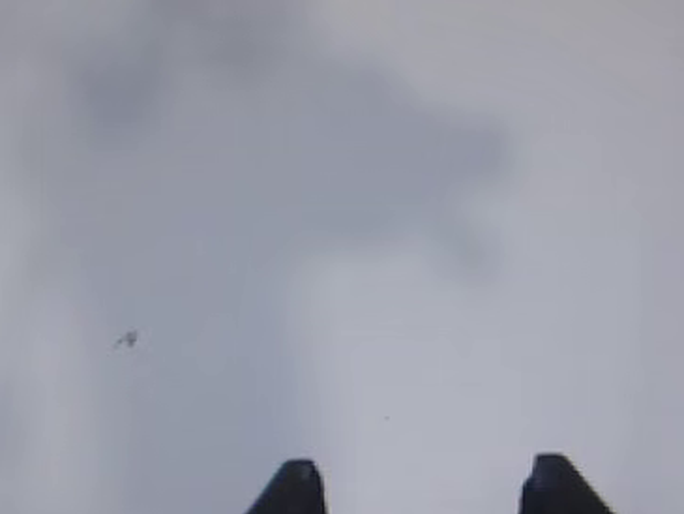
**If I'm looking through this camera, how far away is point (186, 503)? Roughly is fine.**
33 centimeters.

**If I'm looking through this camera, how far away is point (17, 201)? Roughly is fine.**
33 centimeters.

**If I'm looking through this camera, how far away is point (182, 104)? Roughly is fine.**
33 centimeters.

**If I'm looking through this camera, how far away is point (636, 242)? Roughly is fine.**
33 centimeters.

